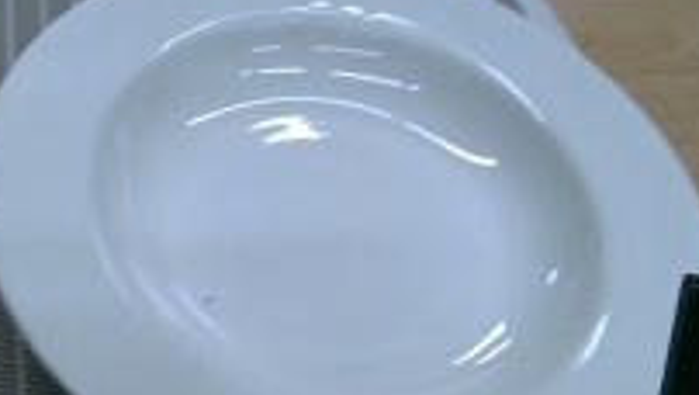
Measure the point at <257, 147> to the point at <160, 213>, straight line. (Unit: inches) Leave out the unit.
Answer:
1.7
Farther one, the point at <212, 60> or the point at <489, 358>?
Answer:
point at <212, 60>
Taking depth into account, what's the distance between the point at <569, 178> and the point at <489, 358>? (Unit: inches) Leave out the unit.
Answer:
2.7
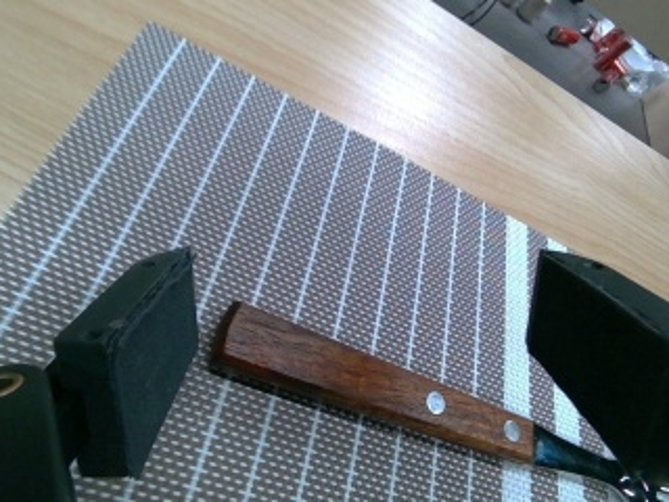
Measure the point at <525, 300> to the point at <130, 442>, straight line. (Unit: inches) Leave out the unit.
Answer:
5.9
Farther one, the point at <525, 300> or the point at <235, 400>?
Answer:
point at <525, 300>
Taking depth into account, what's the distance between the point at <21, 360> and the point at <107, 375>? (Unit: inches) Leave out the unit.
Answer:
2.1
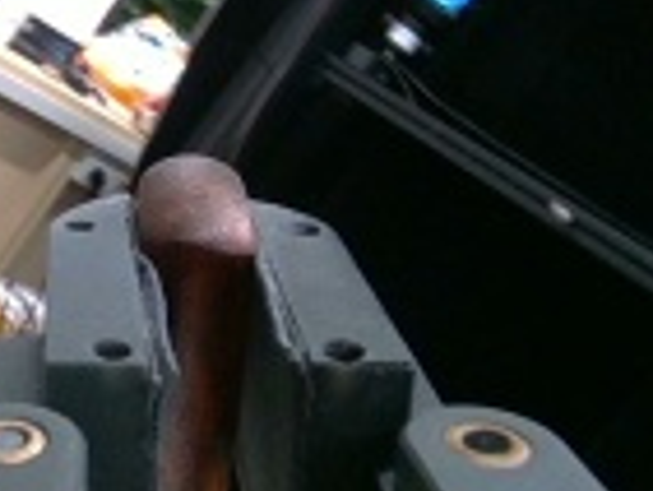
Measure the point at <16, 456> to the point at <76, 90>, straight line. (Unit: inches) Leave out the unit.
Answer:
81.3
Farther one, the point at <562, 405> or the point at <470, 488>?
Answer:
point at <562, 405>
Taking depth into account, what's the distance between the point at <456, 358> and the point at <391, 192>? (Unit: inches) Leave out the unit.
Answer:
10.7
